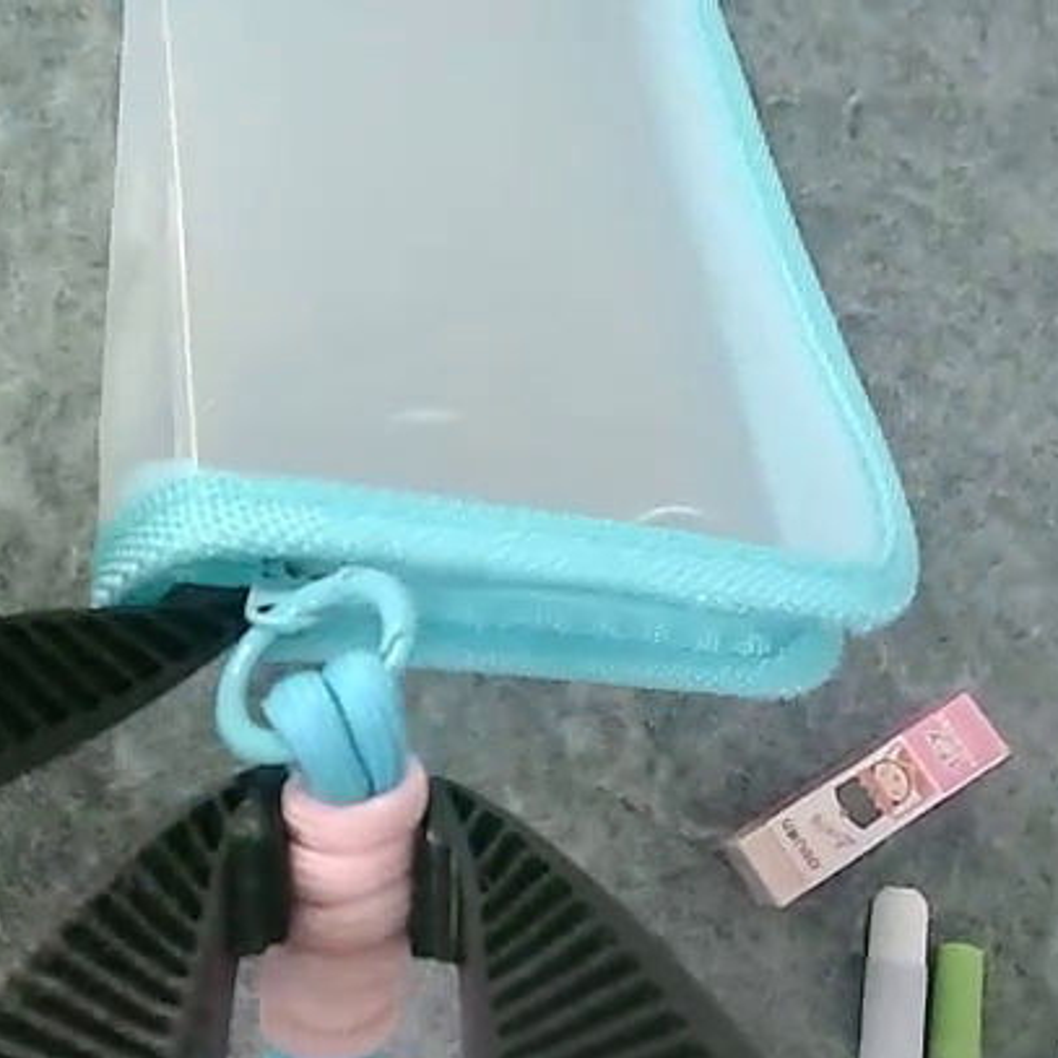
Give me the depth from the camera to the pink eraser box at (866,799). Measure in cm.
around 24.2 cm

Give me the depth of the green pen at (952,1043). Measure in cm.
around 24.5 cm

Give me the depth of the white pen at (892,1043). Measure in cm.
around 24.1 cm

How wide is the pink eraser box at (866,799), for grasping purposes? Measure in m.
around 0.016 m

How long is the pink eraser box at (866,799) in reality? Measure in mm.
around 61 mm

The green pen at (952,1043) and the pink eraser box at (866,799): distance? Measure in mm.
around 54 mm

